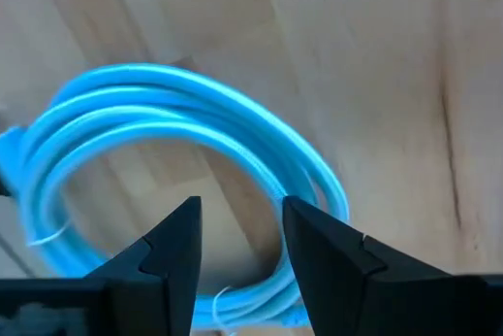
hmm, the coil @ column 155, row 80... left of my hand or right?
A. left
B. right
A
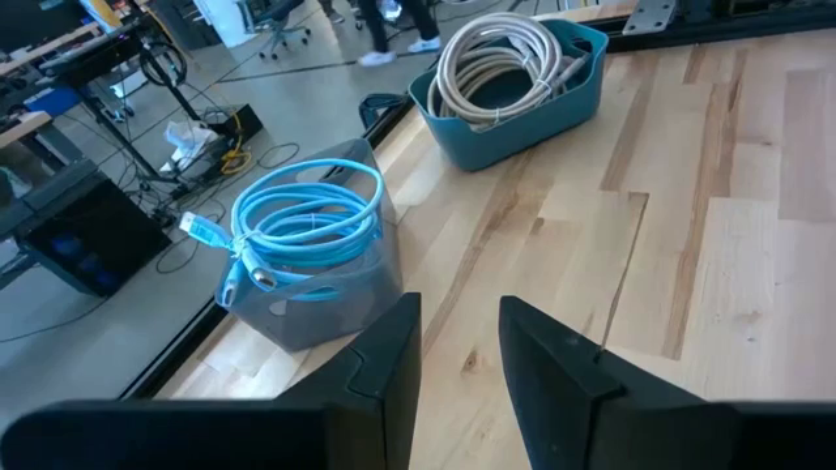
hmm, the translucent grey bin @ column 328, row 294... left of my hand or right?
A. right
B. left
B
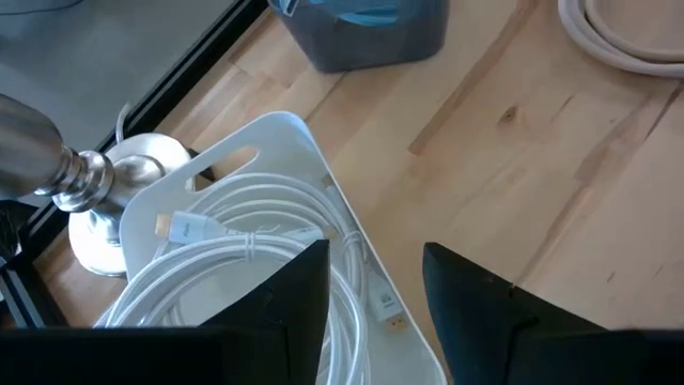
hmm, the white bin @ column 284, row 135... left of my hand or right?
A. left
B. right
A
